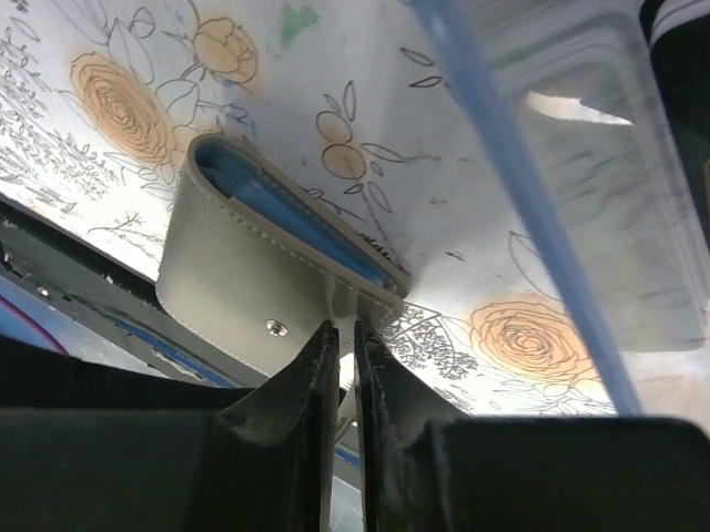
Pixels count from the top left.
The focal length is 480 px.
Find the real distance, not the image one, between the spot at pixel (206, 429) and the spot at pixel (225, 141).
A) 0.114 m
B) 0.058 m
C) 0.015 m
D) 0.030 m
A) 0.114 m
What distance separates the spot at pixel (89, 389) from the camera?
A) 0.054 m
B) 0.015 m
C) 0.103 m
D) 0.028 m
C) 0.103 m
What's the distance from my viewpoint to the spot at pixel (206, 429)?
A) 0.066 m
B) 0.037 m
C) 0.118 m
B) 0.037 m
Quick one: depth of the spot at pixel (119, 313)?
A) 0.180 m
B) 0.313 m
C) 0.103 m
B) 0.313 m
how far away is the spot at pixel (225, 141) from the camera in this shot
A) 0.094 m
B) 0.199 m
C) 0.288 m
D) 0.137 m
D) 0.137 m
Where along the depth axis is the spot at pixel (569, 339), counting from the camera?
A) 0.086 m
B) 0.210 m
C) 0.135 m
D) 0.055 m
C) 0.135 m
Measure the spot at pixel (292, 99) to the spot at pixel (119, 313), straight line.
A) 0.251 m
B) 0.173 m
A) 0.251 m
